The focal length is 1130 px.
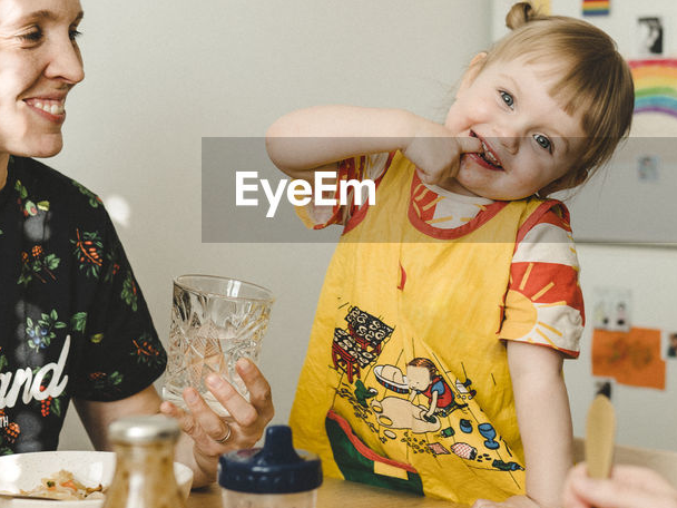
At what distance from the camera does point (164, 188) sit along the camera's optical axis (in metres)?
2.19

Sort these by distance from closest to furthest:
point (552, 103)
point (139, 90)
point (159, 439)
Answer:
point (159, 439)
point (552, 103)
point (139, 90)

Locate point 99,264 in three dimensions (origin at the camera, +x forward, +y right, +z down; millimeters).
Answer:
(1524, -314, 13)

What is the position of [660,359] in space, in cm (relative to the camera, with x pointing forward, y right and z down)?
(261, 75, 24)

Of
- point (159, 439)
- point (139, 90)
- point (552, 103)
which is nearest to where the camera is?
point (159, 439)

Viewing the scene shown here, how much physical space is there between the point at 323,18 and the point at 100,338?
120 cm

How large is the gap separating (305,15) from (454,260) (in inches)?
44.1

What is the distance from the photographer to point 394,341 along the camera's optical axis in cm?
148

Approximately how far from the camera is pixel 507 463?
1.44m

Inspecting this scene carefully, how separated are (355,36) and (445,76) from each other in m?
0.34

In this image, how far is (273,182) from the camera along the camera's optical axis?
96.1 inches

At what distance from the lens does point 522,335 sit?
4.53 feet

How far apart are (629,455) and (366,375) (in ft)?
1.16

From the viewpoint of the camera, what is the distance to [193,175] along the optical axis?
2.24m

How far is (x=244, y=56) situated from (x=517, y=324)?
1.14 meters

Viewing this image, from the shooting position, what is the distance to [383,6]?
8.68 ft

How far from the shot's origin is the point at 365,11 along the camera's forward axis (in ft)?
8.53

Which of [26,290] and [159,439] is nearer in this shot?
[159,439]

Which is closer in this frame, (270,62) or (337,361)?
(337,361)

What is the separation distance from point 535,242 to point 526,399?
0.21 m

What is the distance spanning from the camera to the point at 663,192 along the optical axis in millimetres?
2586

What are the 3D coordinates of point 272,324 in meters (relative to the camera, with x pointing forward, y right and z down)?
(2.43, -0.14, 0.15)

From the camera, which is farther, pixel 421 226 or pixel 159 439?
pixel 421 226
